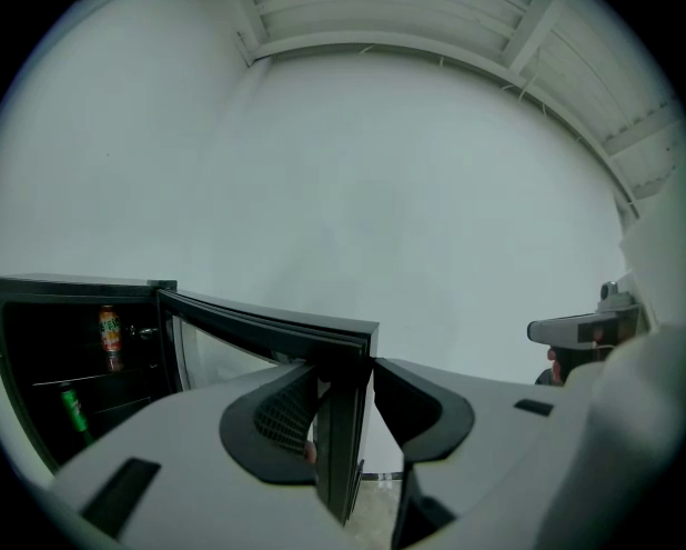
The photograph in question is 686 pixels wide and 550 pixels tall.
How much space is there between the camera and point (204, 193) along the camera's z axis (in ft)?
1.98

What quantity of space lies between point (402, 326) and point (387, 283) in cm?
16.2

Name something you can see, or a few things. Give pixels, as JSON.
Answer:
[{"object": "open fridge door", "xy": [272, 323]}]

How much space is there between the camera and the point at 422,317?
0.57 m

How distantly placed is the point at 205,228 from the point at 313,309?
609mm

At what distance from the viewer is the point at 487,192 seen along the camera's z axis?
553 millimetres

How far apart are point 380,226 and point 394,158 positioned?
308mm

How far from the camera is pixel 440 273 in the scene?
56.6 centimetres

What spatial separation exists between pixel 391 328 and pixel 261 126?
1.12 m

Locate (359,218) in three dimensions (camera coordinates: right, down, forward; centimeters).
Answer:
(5.9, -20.7, 59.2)

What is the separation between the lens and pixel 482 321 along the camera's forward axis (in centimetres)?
55.2

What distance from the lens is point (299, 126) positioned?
62.3cm

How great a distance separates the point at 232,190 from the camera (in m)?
0.62

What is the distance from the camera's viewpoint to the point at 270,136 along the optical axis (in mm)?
628

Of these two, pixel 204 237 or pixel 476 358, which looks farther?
pixel 204 237

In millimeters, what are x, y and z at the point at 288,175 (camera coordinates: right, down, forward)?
(-228, -416, 616)
